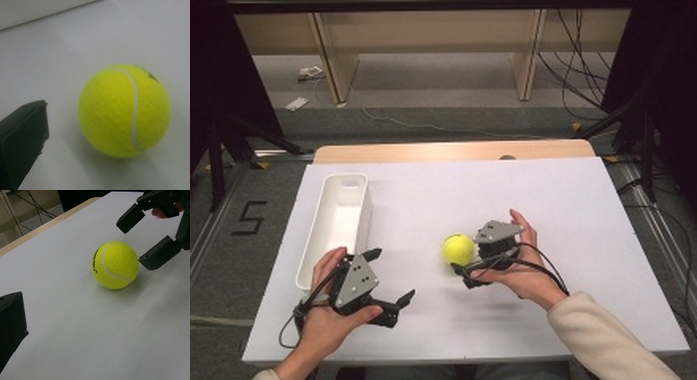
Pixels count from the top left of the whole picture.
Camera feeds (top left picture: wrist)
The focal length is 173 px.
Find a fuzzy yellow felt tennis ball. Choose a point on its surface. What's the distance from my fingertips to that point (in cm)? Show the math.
Where the fingertips would meet: at (124, 104), depth ≈ 11.2 cm
Fuzzy yellow felt tennis ball: at (125, 110), depth ≈ 10.0 cm
Forward = object depth - fingertip depth = 10.0 - 11.2 = -1.2 cm
Right of the fingertips ≈ 0.0 cm
Down from the fingertips ≈ 0.3 cm
Total distance = √(forward² + right² + down²) = √((-1.2)² + 0.0² + 0.3²) = 1.2 cm
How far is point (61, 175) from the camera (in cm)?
13.3
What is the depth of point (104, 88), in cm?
10.6
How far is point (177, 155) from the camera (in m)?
0.15
